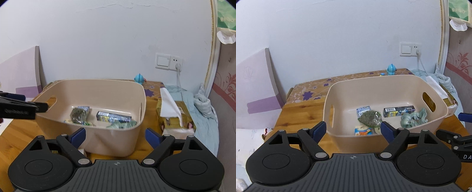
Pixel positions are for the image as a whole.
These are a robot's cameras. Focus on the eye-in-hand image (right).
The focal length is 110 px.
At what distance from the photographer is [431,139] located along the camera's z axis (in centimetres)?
7.3

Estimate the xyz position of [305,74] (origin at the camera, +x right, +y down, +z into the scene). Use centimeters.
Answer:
(-28.7, -13.3, 60.3)

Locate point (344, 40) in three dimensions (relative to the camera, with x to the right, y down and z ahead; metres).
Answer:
(-0.047, -0.296, 0.528)

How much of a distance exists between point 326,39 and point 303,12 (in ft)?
0.679

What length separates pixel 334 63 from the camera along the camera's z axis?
59.5 centimetres

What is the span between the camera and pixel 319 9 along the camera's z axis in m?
0.404

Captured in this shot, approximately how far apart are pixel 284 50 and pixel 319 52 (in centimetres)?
21.8

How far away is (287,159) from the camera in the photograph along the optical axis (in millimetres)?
50

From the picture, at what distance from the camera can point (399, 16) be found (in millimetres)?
466

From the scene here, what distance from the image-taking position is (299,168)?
4.5 cm

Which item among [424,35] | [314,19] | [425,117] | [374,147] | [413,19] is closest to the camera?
[374,147]

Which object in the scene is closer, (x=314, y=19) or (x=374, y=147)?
(x=374, y=147)

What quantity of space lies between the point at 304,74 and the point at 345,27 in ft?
1.162

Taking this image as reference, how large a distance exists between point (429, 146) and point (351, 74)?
607mm

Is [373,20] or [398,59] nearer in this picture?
[373,20]

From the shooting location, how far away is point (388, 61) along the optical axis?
0.626 meters

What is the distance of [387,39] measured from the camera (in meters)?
0.547
